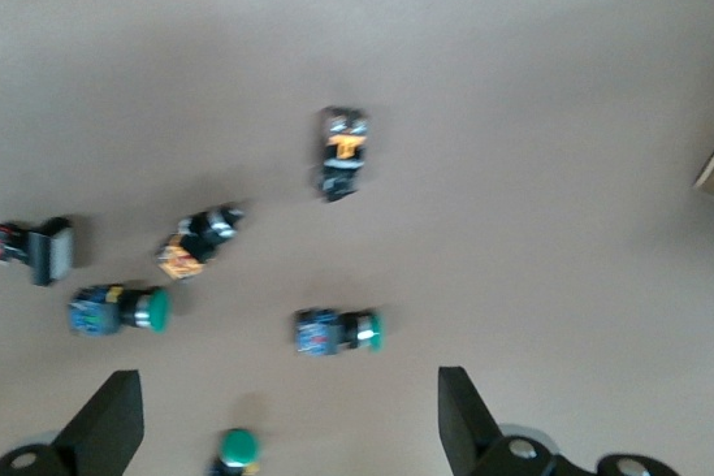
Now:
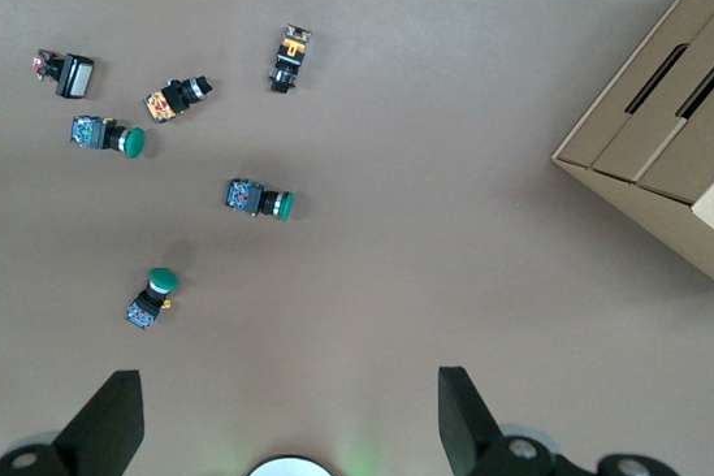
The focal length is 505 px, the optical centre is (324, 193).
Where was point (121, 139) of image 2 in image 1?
[140, 314]
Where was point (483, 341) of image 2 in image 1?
[628, 398]
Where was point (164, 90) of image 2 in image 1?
[180, 241]
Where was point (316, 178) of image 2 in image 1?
[402, 283]
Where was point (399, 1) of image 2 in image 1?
[473, 34]
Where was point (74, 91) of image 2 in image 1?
[57, 273]
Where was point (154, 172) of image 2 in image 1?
[193, 330]
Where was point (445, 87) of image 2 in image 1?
[550, 131]
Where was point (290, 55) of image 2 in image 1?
[342, 156]
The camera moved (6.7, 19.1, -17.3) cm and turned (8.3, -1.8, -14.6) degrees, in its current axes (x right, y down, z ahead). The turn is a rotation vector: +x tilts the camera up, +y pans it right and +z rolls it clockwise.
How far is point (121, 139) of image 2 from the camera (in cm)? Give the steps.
Same point in image 1: (140, 314)
Lens distortion: small
Without the rotation = (140, 314) rotated by (-8.3, 1.8, 14.6) degrees = (116, 341)
Parallax in y = 341 - 139 = 202 px
Pixels from centre = 341 - 193 = 148 px
Depth = (focal length · move down - pixels from centre · move ahead) / parallax = (505 · 19.1 - 148 · (-17.3)) / 202 = (9645.5 - (-2560.4)) / 202 = 12205.9 / 202 = 60.4 cm
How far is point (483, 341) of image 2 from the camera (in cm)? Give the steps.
Same point in image 1: (628, 398)
Lens distortion: small
Without the rotation = (628, 398) rotated by (-8.3, 1.8, 14.6) degrees = (599, 576)
Parallax in y = 576 - 341 = 235 px
Pixels from centre = 576 - 193 = 383 px
Depth = (focal length · move down - pixels from centre · move ahead) / parallax = (505 · 19.1 - 383 · (-17.3)) / 235 = (9645.5 - (-6625.9)) / 235 = 16271.4 / 235 = 69.2 cm
